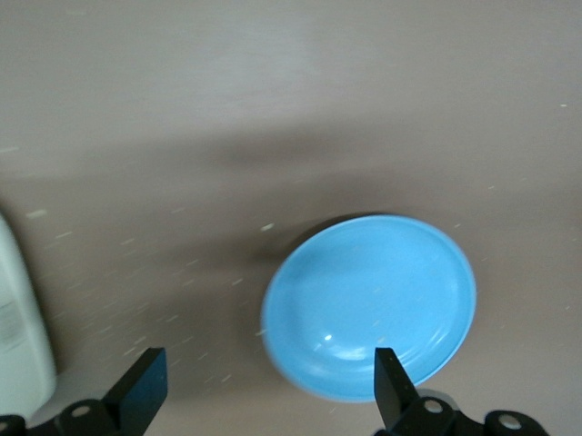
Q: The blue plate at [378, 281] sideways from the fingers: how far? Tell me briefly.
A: About 3.6 in to the right, I think.
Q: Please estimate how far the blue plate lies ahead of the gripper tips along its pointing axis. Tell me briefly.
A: 6.8 in.
